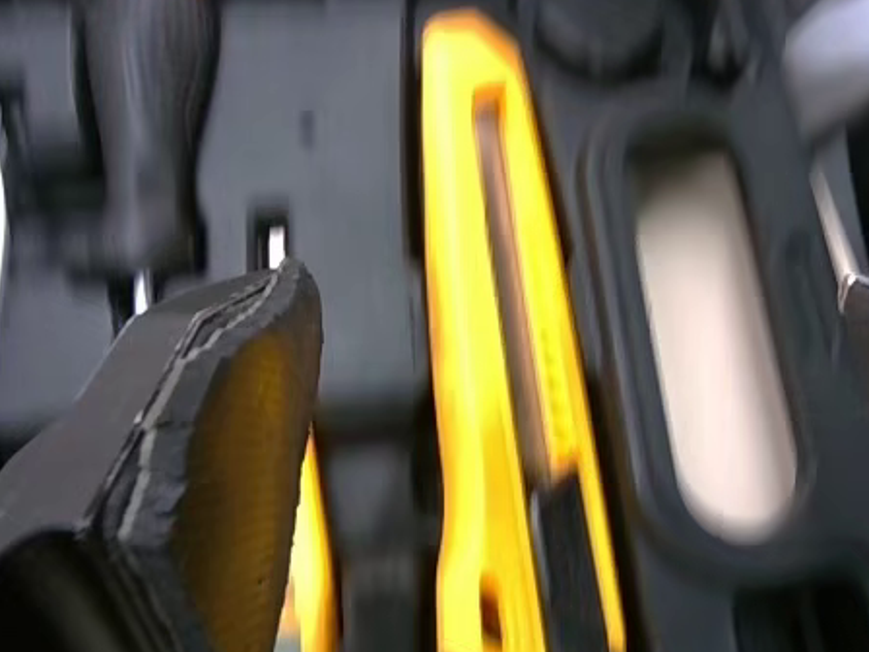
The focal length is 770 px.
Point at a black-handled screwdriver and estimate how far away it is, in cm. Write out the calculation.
Position in the image: (152, 41)
Opposite edges: (96, 105), (204, 105)
Span in the image = 204 − 96 = 108 px
Real span ≈ 2.4 cm
Depth = focal length × real span / span in the image = 770 × 2.4 / 108 = 17.1 cm
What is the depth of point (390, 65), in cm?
18.7
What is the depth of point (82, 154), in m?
0.170
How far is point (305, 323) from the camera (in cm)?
9.1
